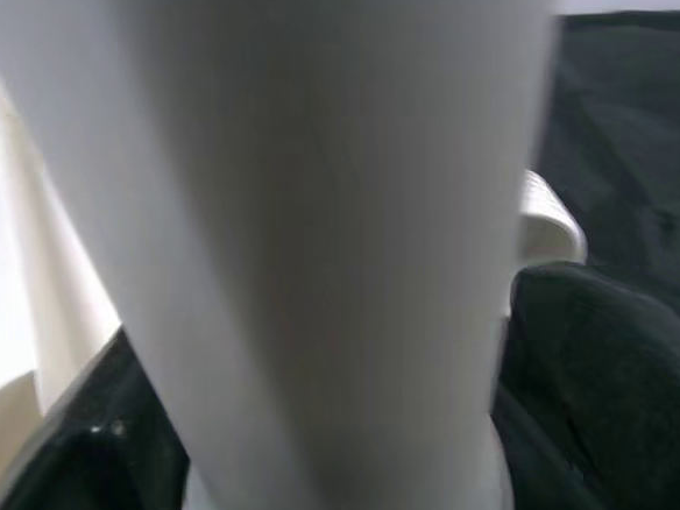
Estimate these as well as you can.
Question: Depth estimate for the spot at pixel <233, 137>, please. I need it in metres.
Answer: 0.043

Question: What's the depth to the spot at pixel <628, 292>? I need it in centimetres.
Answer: 6.9

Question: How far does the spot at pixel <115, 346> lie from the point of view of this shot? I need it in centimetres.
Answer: 6.7

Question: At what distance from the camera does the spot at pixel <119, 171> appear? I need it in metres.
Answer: 0.055

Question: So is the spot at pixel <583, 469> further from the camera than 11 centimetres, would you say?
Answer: No

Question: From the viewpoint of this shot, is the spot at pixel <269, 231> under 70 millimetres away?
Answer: Yes

